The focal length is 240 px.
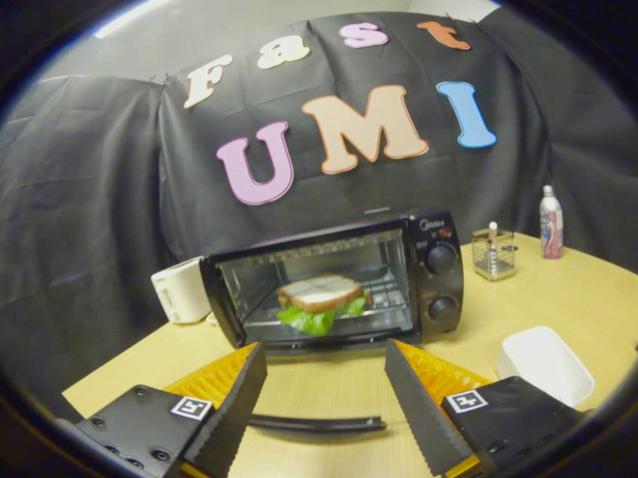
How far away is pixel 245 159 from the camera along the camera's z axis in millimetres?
804

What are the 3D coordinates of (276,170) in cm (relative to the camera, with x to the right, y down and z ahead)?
(-14.5, -27.0, 77.9)

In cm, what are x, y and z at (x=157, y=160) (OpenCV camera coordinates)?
(-76.6, -44.0, 89.3)

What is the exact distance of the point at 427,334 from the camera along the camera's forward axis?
270 mm

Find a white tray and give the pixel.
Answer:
(544,364)

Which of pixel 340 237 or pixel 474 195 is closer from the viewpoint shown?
pixel 340 237

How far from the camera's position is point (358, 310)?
0.291 m

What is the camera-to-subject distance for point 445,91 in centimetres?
58.3

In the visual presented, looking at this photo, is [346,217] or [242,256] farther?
[346,217]

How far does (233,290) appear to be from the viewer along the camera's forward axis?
0.332m

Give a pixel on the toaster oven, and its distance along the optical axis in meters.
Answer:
[335, 282], 0.341 meters

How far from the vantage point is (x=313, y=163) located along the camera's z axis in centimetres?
74.2

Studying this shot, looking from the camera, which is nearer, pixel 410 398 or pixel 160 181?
pixel 410 398

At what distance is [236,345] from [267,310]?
97mm

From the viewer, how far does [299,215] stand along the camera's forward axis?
0.791m

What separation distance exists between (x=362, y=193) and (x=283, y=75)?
628mm

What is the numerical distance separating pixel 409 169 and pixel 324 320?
60.6 cm

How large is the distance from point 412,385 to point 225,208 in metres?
0.891

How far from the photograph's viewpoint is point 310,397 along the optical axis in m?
0.222

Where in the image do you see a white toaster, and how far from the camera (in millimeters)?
[182,290], 543 millimeters
